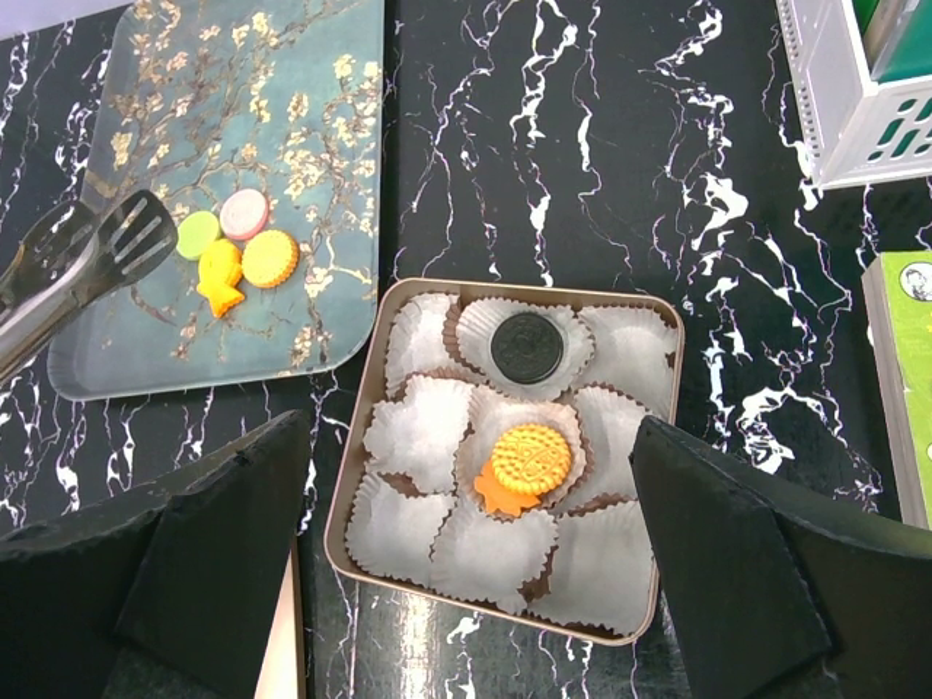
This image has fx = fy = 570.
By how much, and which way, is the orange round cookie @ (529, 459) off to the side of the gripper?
3.7 centimeters right, more or less.
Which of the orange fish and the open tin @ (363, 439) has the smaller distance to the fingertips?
Looks like the open tin.
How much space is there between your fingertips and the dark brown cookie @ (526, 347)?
Estimated at 22.8 centimeters.
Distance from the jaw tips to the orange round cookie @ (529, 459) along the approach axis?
The orange round cookie @ (529, 459): 9.2 centimeters.
